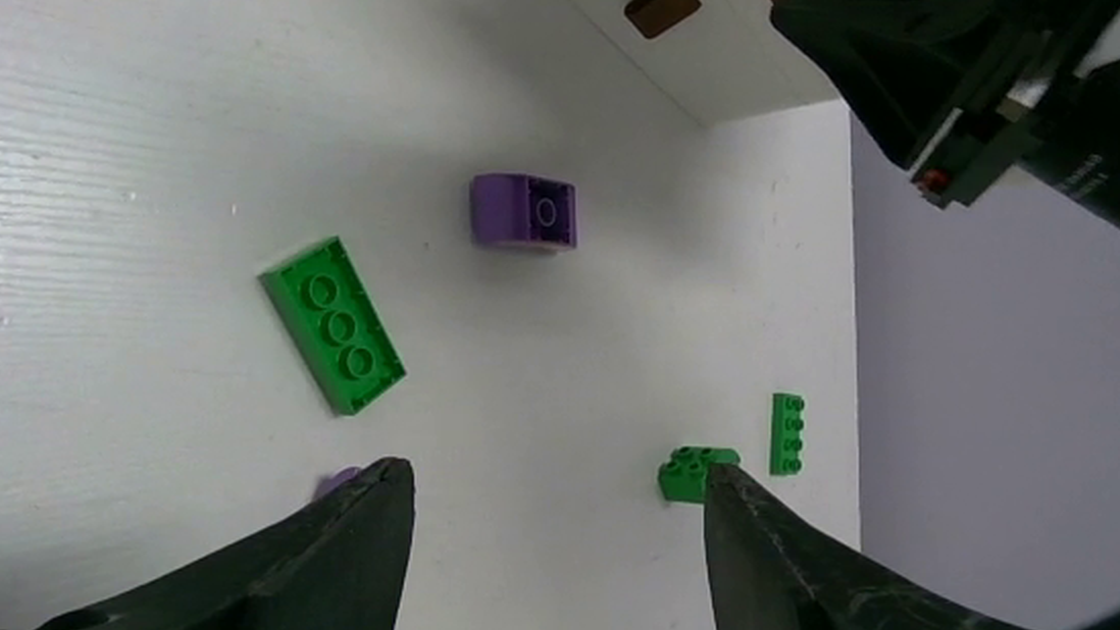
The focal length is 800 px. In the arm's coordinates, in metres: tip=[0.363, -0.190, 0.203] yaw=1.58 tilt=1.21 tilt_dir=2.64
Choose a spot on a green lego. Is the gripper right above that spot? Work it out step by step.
Green lego: pixel (317, 290)
Going straight down, the gripper lands at: (126, 460)
Offset right in the picture ~ 0.063 m
Offset up in the picture ~ 0.064 m
Picture right, in the arm's axes = (cos(yaw), sin(yaw)) = (cos(1.58), sin(1.58)) = (-0.009, 1.000)
Picture up, in the arm's axes = (-sin(yaw), cos(yaw)) = (-1.000, -0.009)
Move = offset right * picture right + offset up * picture up = 0.063 * (-0.009, 1.000) + 0.064 * (-1.000, -0.009) = (-0.065, 0.062) m
Goal = tip + move = (0.363, -0.190) + (-0.065, 0.062) = (0.298, -0.128) m
Distance to move = sqrt((-0.065)**2 + 0.062**2) = 0.090 m
Lined up (within 0.02 m)? 0.090 >= 0.02, so no
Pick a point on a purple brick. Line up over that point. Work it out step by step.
Purple brick: pixel (521, 208)
Going straight down, the gripper lands at: (126, 460)
Offset right in the picture ~ 0.157 m
Offset up in the picture ~ 0.116 m
Picture right, in the arm's axes = (cos(yaw), sin(yaw)) = (cos(1.58), sin(1.58)) = (-0.009, 1.000)
Picture up, in the arm's axes = (-sin(yaw), cos(yaw)) = (-1.000, -0.009)
Move = offset right * picture right + offset up * picture up = 0.157 * (-0.009, 1.000) + 0.116 * (-1.000, -0.009) = (-0.117, 0.156) m
Goal = tip + move = (0.363, -0.190) + (-0.117, 0.156) = (0.246, -0.034) m
Distance to move = sqrt((-0.117)**2 + 0.156**2) = 0.195 m
Lined up already (within 0.02 m)? 0.195 >= 0.02, so no
